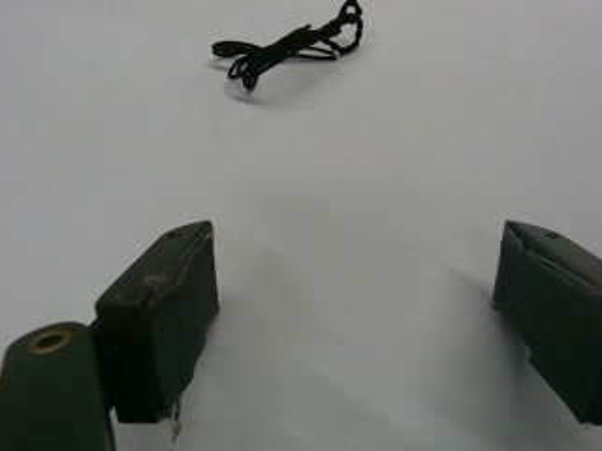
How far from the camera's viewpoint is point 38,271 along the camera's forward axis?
0.119m

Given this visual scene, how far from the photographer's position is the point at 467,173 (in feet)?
0.437

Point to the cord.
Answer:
[290,42]

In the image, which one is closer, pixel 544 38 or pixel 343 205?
pixel 343 205

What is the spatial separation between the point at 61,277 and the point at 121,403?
0.064 m

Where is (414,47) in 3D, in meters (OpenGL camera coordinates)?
(0.052, 0.081, -0.183)

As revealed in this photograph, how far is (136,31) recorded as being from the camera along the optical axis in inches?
7.97

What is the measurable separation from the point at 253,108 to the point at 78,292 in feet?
0.292

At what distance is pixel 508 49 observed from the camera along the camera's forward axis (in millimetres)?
179

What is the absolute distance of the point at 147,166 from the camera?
0.468 feet

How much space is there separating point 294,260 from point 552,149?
100 millimetres

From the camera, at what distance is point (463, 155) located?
139mm

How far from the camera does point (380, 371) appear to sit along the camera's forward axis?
0.319ft

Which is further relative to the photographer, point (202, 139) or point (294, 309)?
point (202, 139)

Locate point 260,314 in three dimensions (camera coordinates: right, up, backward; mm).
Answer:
(-10, -23, -107)

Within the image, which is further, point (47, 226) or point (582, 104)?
point (582, 104)

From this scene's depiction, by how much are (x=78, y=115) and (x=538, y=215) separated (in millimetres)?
169

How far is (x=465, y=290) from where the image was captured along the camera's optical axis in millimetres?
108
